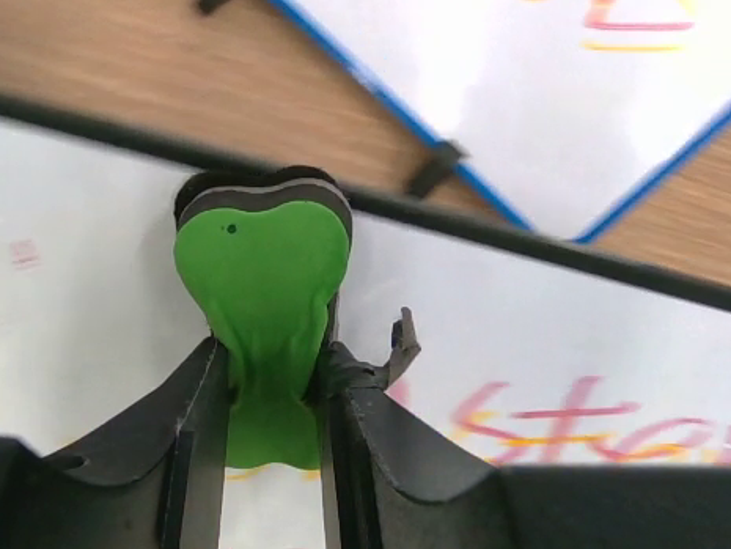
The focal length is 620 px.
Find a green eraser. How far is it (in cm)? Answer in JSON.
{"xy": [260, 280], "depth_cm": 12.4}
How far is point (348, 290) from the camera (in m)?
0.15
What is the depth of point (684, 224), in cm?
34.6
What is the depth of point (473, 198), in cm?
31.1
